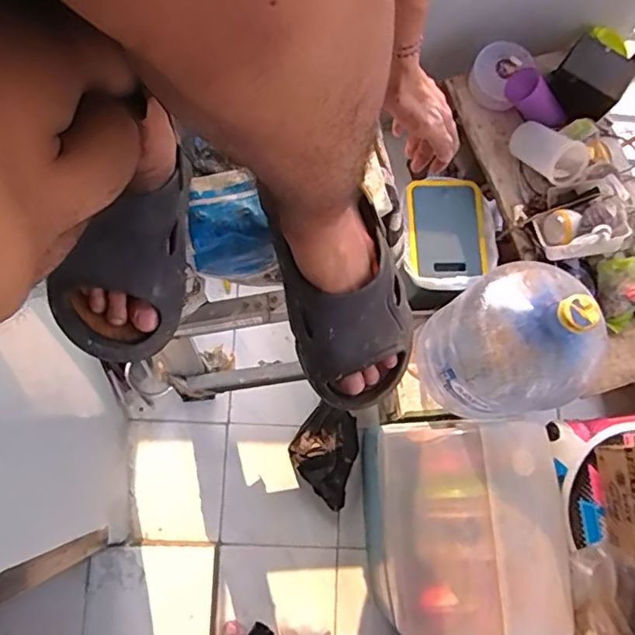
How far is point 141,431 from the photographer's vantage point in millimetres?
1481

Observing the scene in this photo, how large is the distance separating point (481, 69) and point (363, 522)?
111.0 cm

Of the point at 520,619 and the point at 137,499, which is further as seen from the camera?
the point at 137,499

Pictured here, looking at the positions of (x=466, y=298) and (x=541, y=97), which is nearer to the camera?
(x=466, y=298)

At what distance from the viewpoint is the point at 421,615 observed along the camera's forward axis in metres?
1.109

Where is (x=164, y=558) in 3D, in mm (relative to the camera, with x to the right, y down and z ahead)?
(-378, 597, 1427)

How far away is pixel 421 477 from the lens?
1.145 metres

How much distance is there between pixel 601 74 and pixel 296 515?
123.0cm

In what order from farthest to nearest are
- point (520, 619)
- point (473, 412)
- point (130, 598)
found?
point (130, 598) → point (473, 412) → point (520, 619)

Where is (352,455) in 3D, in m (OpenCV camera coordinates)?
(0.087, 0.347, 1.452)

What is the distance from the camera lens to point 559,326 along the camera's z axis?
92.3 centimetres

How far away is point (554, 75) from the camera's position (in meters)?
1.263

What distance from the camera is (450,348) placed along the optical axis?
1.079 meters

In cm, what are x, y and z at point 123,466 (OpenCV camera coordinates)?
(-48.1, 37.1, 143.2)

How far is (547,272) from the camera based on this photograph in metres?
1.000

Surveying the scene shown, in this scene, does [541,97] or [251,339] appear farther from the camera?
[251,339]

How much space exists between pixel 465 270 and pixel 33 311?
2.975 ft

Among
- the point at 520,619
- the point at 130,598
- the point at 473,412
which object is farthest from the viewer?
the point at 130,598

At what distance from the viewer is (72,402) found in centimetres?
112.3

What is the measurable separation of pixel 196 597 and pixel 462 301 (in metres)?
0.974

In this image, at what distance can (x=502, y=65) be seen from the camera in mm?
1265

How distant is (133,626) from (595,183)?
143.8cm

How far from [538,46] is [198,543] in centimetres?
148.3
